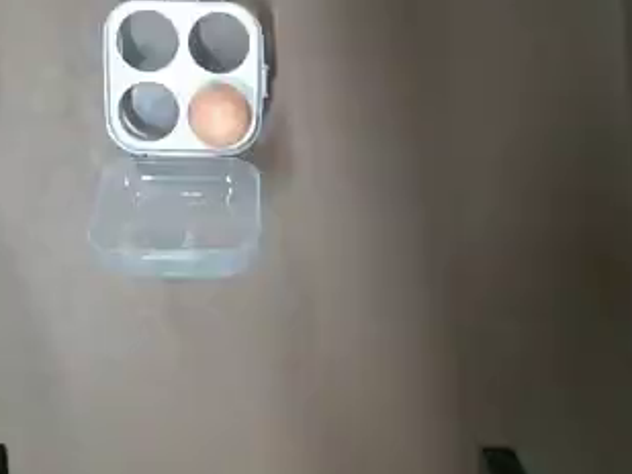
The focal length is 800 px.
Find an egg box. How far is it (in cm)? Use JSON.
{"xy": [181, 78], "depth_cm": 52.9}
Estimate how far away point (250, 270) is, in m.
0.593
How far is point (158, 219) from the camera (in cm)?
49.7
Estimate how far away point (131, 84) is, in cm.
52.9
